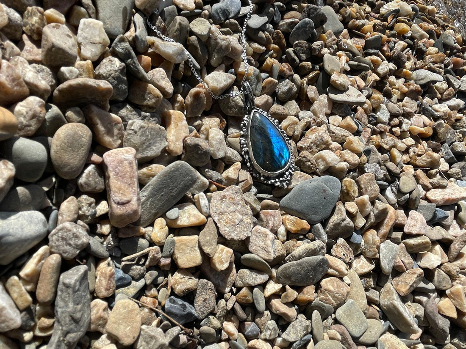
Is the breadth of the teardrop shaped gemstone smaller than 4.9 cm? yes
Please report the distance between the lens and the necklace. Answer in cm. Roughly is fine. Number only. 22
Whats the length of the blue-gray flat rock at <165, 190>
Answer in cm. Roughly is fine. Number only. 3
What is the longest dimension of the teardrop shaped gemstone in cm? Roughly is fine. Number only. 4
